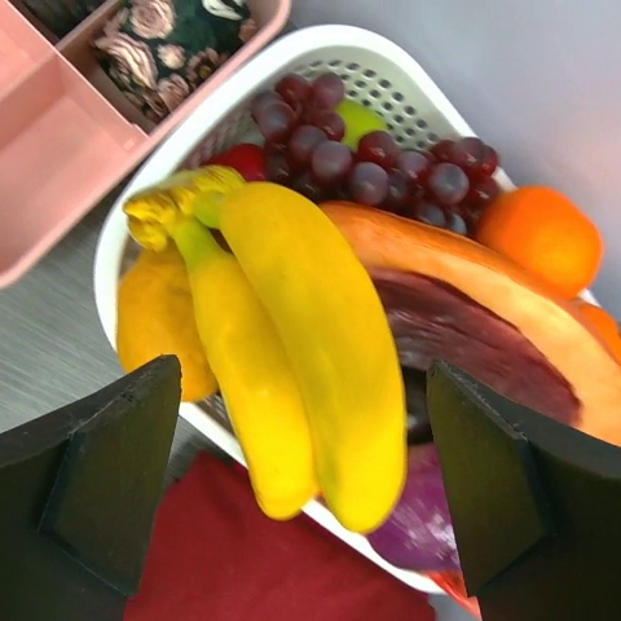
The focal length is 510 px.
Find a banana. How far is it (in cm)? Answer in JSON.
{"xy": [304, 272], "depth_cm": 16.7}
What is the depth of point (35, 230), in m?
0.301
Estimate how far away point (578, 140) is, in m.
0.289
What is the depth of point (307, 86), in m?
0.281
